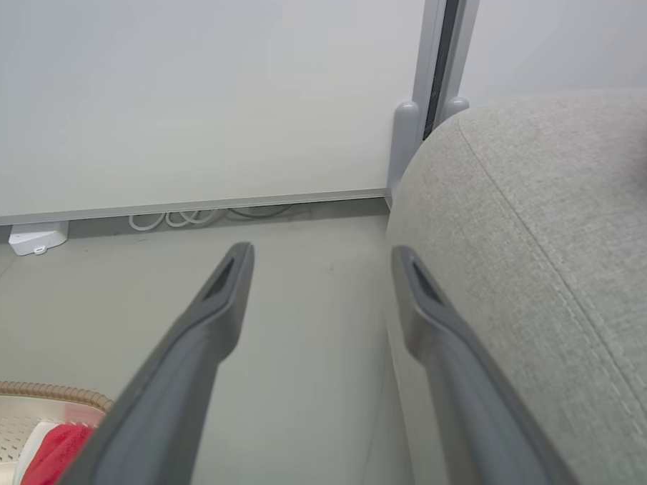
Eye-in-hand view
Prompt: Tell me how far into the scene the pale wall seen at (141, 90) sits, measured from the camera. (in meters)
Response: 0.493 meters

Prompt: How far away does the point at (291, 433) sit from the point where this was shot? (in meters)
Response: 0.420 meters

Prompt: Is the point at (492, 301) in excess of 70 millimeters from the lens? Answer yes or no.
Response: yes

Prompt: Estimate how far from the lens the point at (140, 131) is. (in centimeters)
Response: 53.4 centimeters

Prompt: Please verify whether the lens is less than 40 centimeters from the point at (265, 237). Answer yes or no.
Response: no

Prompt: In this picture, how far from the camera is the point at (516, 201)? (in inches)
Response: 7.7 inches

